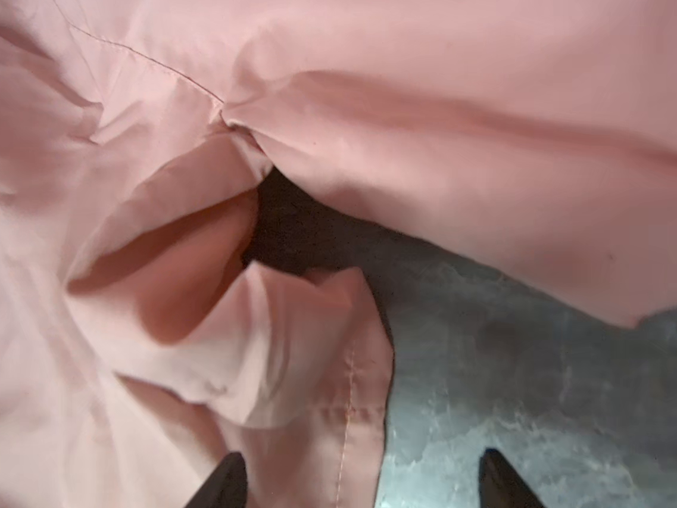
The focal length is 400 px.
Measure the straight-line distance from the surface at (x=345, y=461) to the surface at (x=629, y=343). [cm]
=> That's roughly 10.8 centimetres.
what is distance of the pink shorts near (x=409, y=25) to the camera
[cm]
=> It's 16.0 centimetres away.
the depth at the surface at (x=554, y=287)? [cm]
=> Looks like 11.4 centimetres.
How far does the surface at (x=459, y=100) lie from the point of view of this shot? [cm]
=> The surface at (x=459, y=100) sits about 15.2 centimetres away.
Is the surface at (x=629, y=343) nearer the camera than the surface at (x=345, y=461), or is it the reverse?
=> The surface at (x=629, y=343) is in front.
